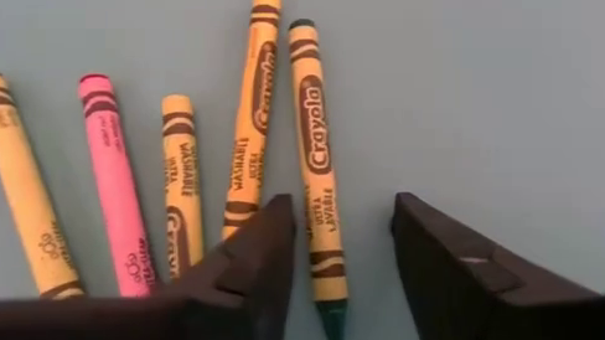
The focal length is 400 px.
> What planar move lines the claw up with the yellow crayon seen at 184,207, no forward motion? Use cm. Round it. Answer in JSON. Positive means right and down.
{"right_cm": -4, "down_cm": -1}
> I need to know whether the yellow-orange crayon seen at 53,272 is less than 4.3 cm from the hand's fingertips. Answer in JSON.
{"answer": false}
